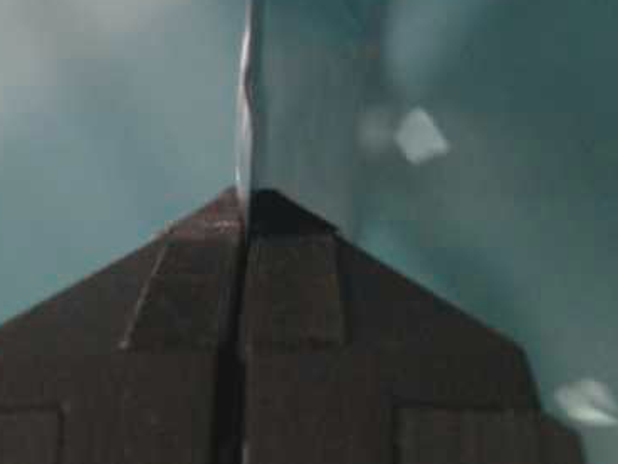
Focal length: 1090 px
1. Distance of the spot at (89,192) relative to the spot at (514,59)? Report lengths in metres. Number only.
0.14
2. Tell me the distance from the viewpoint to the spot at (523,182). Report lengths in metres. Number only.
0.30
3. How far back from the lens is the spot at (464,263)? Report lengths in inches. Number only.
12
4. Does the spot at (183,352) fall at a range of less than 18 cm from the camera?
Yep
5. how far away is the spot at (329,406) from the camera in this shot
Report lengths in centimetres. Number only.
8
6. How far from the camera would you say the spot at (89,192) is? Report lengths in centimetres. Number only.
35
